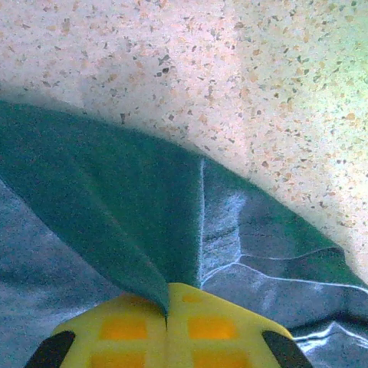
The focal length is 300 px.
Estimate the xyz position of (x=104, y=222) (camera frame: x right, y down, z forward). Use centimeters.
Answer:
(-3.1, 1.5, 11.5)

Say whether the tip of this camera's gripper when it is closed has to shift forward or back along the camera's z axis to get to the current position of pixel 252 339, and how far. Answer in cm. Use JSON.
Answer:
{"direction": "back", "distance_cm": 3.2}

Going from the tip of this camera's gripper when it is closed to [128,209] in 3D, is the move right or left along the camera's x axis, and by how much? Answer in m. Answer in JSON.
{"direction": "left", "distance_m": 0.020}

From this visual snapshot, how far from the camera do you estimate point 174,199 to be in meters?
0.14

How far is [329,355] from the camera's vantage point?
0.19 m

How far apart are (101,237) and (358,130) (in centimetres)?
13.2

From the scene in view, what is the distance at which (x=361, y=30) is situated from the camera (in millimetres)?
138

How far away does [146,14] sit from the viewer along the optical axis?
0.401ft

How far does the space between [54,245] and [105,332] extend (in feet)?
0.32

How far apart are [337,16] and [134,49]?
0.292 ft

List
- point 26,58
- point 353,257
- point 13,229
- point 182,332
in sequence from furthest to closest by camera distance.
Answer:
point 353,257
point 13,229
point 26,58
point 182,332

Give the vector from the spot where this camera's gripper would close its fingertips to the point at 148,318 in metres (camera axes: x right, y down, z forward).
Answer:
(-0.003, -0.005, -0.024)

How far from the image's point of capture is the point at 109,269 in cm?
9.8

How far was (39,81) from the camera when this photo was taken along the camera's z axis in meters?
0.12

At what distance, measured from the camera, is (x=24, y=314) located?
15.3 centimetres

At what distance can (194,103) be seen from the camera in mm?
136

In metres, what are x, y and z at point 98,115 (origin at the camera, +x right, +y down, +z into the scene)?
(-0.038, -0.030, 0.131)

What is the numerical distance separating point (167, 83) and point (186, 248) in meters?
0.08

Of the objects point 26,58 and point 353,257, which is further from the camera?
point 353,257

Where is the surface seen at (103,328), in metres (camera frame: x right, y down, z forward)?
(-0.018, 0.032, 0.065)

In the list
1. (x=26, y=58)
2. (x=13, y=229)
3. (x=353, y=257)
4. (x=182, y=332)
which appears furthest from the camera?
(x=353, y=257)

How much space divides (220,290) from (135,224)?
68 mm

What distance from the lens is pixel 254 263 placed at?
0.16 m

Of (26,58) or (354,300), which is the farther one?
(354,300)

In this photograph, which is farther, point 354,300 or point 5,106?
point 354,300

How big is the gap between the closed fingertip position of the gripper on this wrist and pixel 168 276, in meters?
0.05

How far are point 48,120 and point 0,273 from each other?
83 mm
